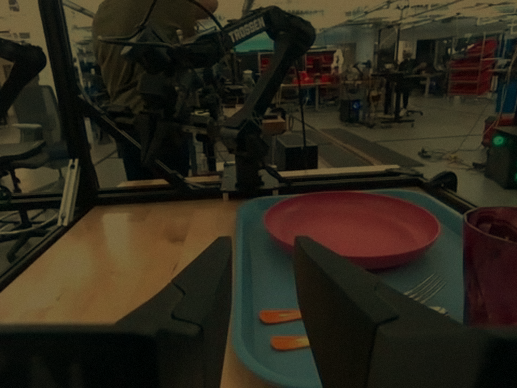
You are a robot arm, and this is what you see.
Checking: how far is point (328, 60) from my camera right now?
200.8 in
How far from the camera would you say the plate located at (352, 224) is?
22.4 in
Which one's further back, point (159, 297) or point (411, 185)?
point (411, 185)
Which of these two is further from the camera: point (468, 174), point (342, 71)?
point (342, 71)
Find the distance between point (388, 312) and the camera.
2.5 in
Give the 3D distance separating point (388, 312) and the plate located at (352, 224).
20.5 in
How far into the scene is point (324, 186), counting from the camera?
29.5 in
